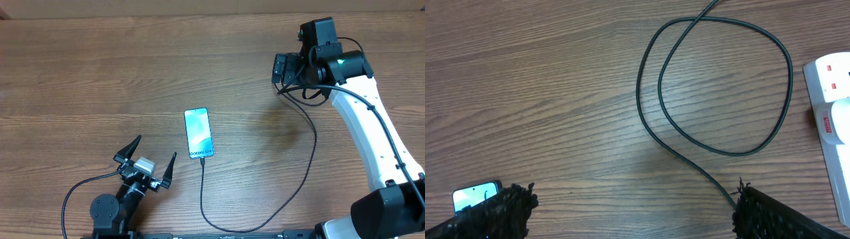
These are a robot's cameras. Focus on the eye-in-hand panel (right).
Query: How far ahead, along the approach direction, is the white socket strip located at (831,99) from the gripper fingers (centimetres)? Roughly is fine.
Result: 16
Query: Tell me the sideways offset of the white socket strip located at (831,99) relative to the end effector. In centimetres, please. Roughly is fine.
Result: right 23
